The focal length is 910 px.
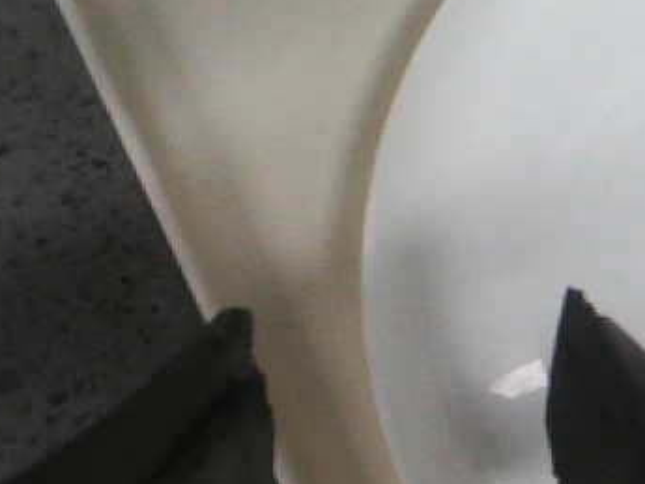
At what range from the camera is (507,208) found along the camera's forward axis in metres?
0.182

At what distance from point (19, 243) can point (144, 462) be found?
10.7cm

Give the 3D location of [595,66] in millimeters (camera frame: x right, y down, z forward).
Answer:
(56, -36, 182)

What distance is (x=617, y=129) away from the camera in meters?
0.183

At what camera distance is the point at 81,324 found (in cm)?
18.2

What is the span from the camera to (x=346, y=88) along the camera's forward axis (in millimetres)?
181

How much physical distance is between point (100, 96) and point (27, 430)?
64 mm

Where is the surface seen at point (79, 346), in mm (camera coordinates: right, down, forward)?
(-45, 19, 182)

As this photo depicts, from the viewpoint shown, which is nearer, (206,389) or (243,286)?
(206,389)

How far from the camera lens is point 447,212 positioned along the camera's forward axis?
180 millimetres

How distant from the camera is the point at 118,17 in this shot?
180 mm

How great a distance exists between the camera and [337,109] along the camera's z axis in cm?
18.1

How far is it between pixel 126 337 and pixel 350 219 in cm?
4.8

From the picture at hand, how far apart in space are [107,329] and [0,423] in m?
0.024

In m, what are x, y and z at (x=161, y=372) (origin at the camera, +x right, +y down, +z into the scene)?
(-0.017, 0.014, 0.102)

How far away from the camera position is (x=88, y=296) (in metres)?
0.182

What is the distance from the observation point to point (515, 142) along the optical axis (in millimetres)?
182

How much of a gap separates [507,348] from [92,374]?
0.261ft

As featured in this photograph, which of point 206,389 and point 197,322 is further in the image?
point 197,322

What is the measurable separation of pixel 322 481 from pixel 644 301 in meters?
0.073
